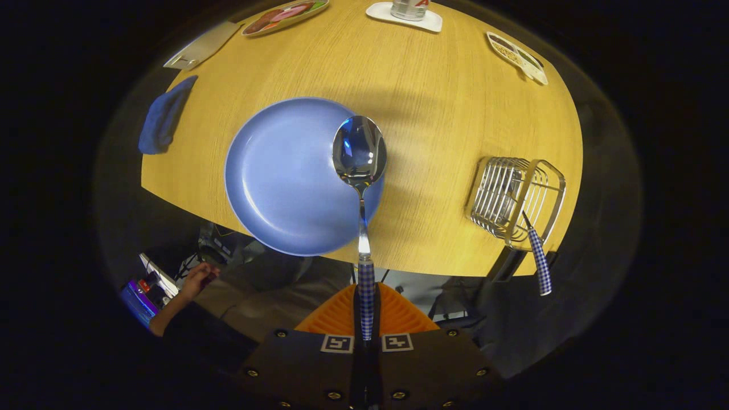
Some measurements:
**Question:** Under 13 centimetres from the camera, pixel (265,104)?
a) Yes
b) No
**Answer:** b) No

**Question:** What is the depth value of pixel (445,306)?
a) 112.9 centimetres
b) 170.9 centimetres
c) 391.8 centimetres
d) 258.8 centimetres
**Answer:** a) 112.9 centimetres

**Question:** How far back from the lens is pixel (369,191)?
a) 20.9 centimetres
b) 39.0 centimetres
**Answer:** a) 20.9 centimetres

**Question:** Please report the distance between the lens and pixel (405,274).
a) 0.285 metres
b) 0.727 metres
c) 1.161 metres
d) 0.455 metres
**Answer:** c) 1.161 metres

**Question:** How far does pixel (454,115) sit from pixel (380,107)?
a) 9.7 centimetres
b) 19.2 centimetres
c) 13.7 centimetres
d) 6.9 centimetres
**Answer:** a) 9.7 centimetres

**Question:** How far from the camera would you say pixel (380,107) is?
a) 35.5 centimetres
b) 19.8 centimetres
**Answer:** b) 19.8 centimetres

